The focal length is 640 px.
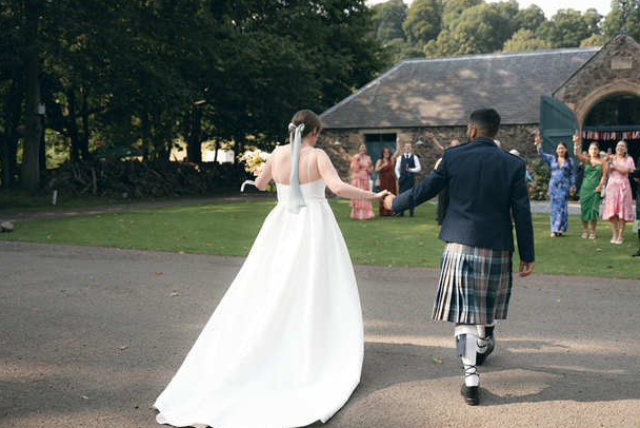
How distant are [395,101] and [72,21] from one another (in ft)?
51.4

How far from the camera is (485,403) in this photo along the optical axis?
421 cm

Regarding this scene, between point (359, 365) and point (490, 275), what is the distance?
1110mm

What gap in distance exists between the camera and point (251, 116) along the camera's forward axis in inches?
1336

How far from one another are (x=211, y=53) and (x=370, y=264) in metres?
20.4

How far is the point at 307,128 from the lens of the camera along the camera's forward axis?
15.9 ft

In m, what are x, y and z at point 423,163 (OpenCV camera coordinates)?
(4.97, -2.40, 30.38)

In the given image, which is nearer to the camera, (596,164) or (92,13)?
(596,164)

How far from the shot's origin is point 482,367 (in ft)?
16.4

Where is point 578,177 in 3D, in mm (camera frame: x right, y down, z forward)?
(9358, -1315, 22794)

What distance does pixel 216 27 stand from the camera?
28077mm

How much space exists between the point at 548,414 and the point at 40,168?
26.8 m

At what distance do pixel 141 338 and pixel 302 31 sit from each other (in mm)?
28771

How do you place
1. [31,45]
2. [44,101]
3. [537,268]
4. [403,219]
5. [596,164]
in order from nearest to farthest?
[537,268], [596,164], [403,219], [31,45], [44,101]

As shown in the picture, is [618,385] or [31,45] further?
[31,45]

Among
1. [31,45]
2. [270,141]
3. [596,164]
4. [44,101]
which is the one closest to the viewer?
[596,164]

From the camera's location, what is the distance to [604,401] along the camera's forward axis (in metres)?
4.21

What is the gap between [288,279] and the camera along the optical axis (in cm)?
456

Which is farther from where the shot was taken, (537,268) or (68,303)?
(537,268)

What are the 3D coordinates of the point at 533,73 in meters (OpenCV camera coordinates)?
(10.22, -6.74, 30.24)

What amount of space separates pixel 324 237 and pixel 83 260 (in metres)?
6.99

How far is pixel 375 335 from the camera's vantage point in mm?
5939

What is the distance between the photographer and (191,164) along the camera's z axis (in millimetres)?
33217
